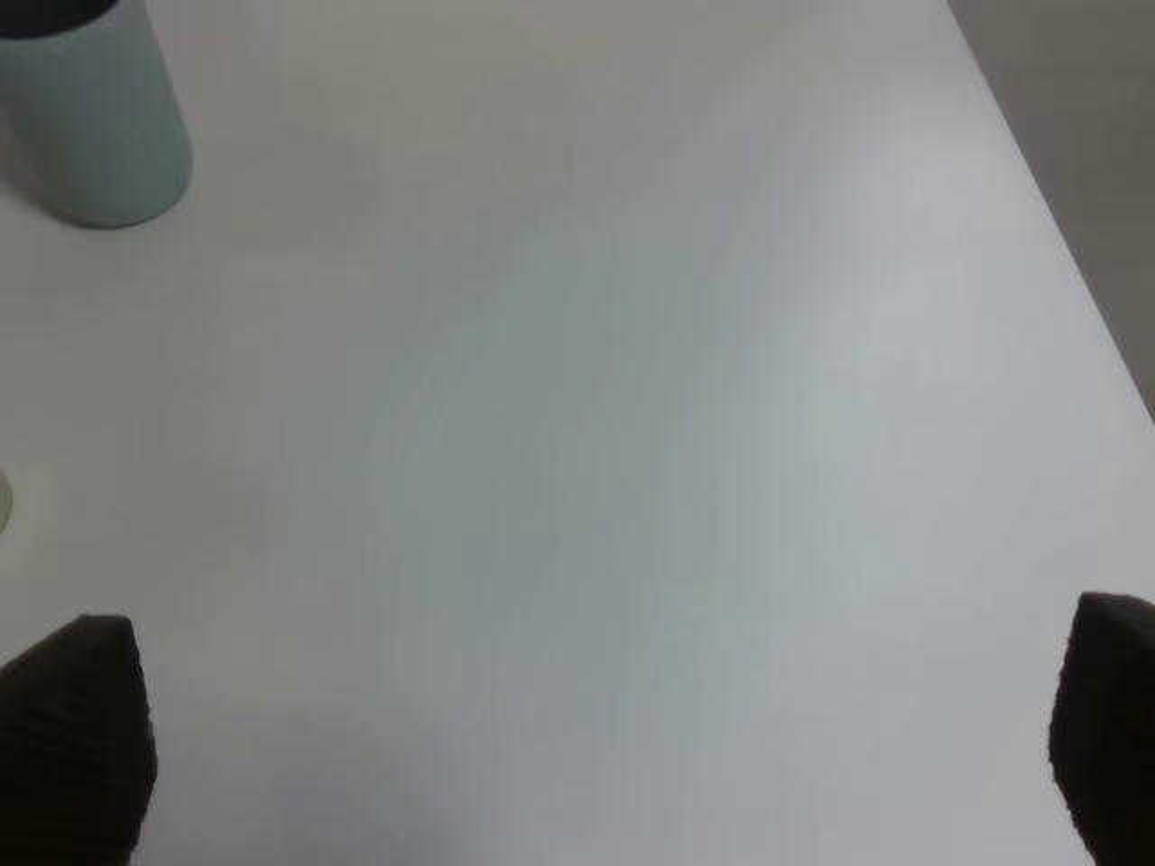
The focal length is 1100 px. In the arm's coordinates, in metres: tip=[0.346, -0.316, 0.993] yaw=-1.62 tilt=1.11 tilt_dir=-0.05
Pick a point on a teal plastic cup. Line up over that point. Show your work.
Teal plastic cup: at (92, 107)
Where the gripper would land: below the picture
Error right in the picture ≈ -0.167 m
Error up in the picture ≈ 0.293 m
Picture right, in the arm's axes = (cos(yaw), sin(yaw)) = (cos(-1.62), sin(-1.62)) = (-0.049, -0.999)
Picture up, in the arm's axes = (-sin(yaw), cos(yaw)) = (0.999, -0.049)
Move = error right × picture right + error up × picture up = -0.167 × (-0.049, -0.999) + 0.293 × (0.999, -0.049) = (0.301, 0.152) m
Goal = tip + move = (0.346, -0.316) + (0.301, 0.152) = (0.647, -0.164) m
Distance to move = √(0.301² + 0.152²) = 0.337 m
Lined up before moving (within 0.02 m)? 0.337 ≥ 0.02, so no
